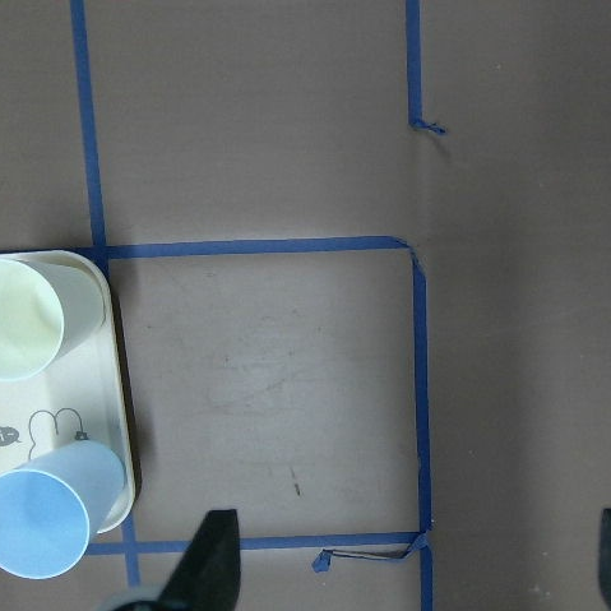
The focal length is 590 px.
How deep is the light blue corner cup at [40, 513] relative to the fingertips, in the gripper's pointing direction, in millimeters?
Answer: 265 millimeters
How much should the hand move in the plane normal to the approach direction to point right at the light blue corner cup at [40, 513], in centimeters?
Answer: left 27 centimeters; down 13 centimeters
